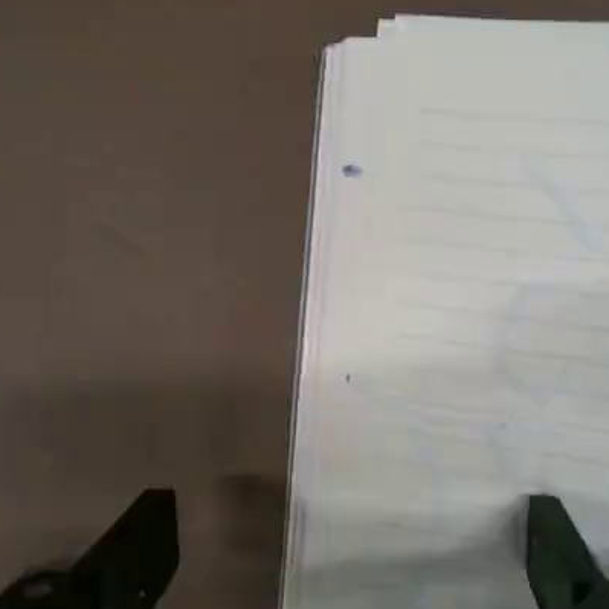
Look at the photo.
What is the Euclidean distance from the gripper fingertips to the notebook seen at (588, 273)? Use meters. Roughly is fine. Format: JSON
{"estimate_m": 0.08}

